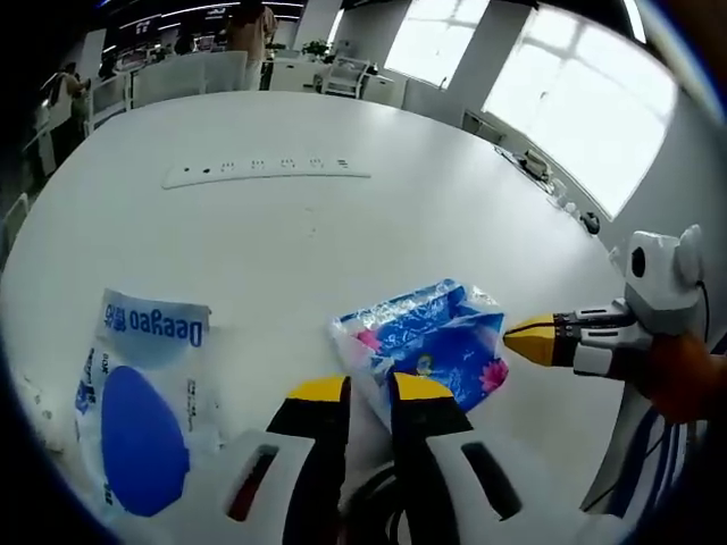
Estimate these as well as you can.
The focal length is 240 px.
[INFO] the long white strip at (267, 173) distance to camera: 26.2 cm
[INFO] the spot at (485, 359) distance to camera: 15.8 cm
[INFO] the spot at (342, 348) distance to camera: 14.9 cm
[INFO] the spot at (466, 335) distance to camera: 16.2 cm
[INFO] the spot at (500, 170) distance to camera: 69.6 cm
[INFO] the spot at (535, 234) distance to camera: 42.7 cm
